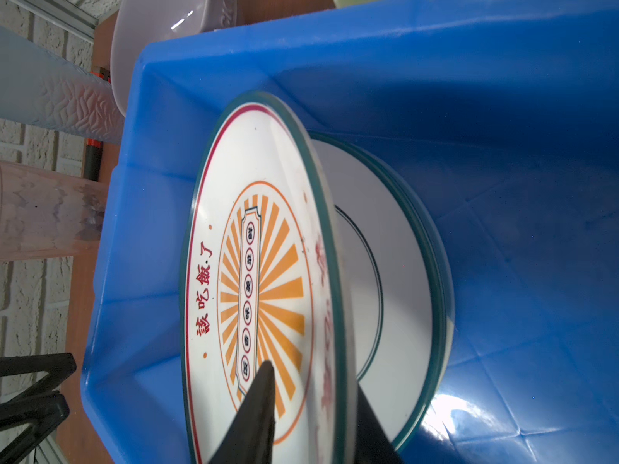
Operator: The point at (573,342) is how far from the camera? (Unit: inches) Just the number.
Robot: 5.0
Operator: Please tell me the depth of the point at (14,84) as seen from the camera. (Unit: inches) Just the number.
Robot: 9.3
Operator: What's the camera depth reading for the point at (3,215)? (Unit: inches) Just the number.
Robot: 7.7
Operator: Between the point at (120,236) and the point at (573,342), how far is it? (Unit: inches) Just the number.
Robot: 10.9
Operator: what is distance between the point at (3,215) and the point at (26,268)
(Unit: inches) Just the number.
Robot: 15.6
